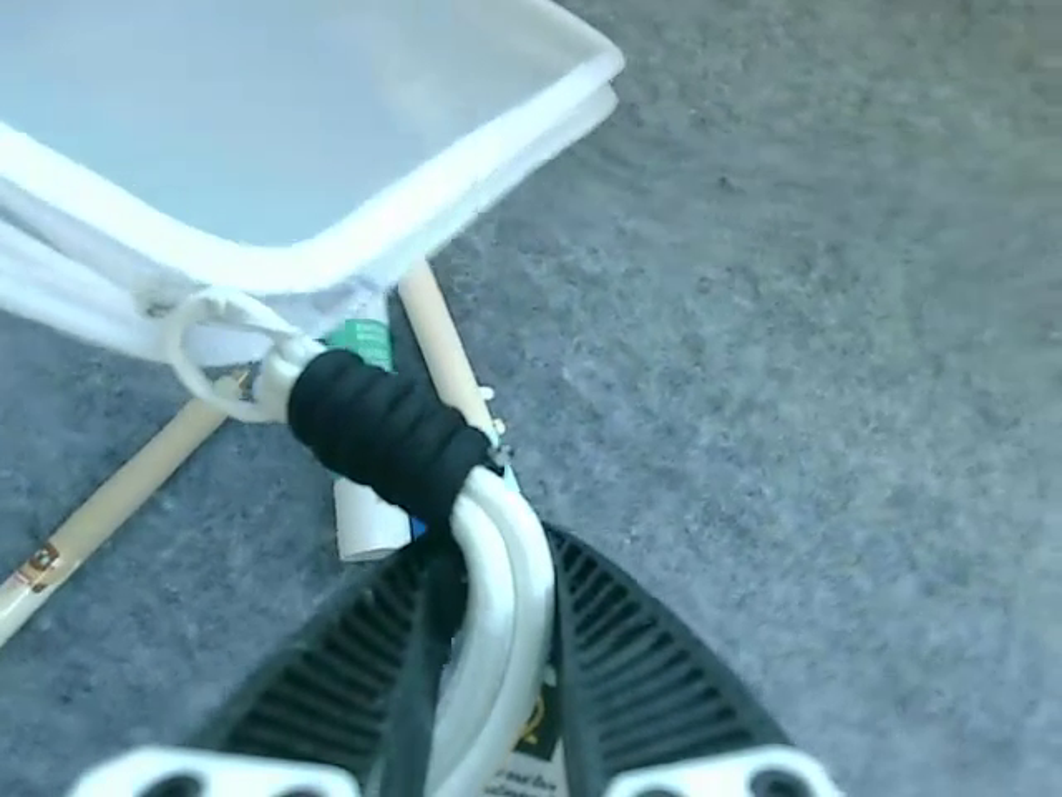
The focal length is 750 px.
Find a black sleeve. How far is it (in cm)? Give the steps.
Pixel: (385, 432)
Edges: (297, 381), (465, 478)
Size in the image = sqrt((465 - 297)^2 + (478 - 381)^2) = 194 px
Real size: about 3.0 cm
Distance = focal length * real size / size in the image = 750 * 3.0 / 194 = 11.6 cm
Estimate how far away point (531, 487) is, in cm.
22.5
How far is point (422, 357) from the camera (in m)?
0.235
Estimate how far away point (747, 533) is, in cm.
22.8
